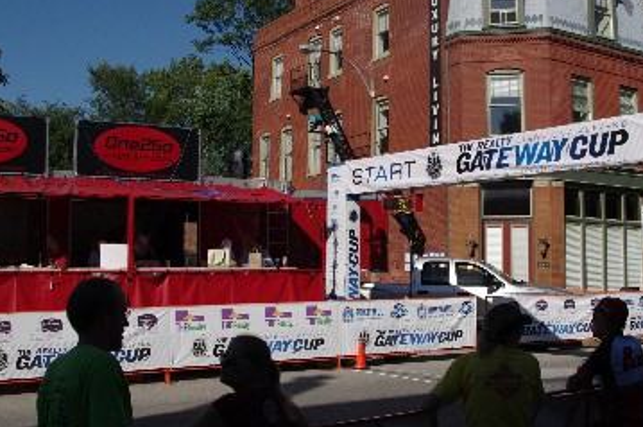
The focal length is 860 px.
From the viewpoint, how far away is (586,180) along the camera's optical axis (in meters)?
30.0

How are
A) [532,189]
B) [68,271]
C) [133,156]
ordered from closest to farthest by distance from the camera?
[68,271]
[133,156]
[532,189]

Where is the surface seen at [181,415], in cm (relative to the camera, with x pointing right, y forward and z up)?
(-178, 1122, -257)

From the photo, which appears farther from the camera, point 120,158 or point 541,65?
point 541,65

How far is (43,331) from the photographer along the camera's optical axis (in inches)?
512

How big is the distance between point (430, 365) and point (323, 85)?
902 inches

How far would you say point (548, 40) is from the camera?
97.2 ft

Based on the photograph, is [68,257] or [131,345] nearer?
[131,345]

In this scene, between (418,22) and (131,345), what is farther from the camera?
(418,22)

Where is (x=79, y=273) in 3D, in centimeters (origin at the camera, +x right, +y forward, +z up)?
(-473, 1717, -117)

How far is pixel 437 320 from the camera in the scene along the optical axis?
1687cm

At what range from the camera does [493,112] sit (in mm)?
29841

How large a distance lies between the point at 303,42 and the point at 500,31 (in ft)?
40.4

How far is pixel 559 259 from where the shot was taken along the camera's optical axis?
94.6ft

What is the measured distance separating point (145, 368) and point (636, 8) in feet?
87.4

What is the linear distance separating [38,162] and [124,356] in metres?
7.46

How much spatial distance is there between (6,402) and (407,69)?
22927mm

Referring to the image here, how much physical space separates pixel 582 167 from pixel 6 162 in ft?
40.0

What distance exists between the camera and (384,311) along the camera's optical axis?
16206mm

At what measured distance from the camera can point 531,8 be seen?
2996 cm

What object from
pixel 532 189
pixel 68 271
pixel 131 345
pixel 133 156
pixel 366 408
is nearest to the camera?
pixel 366 408

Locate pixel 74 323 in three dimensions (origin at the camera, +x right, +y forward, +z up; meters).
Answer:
(-0.92, 3.28, -0.41)

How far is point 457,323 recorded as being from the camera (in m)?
17.1
